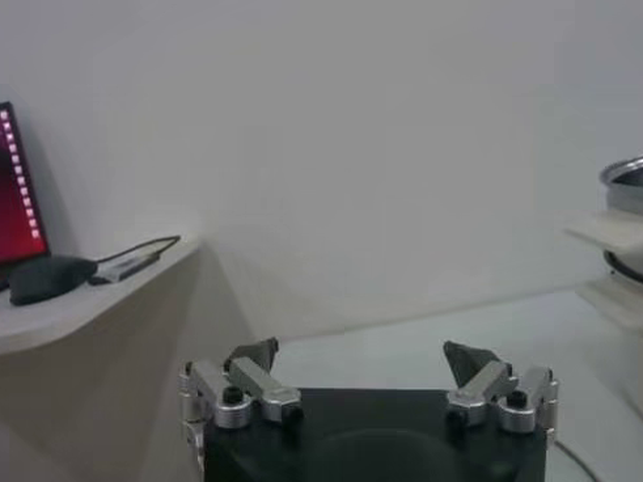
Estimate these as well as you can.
Can you tell me whether the spot at (321, 324) or the spot at (642, 295) is closer to the camera?
A. the spot at (321, 324)
B. the spot at (642, 295)
B

If I'm looking through this camera, how far away is the spot at (415, 360)?
A. 21.6 inches
B. 206.7 inches
C. 45.8 inches
D. 97.3 inches
A

Estimate the distance that separates the spot at (642, 295) and the spot at (87, 173).
A. 17.4 inches
B. 28.0 inches
B

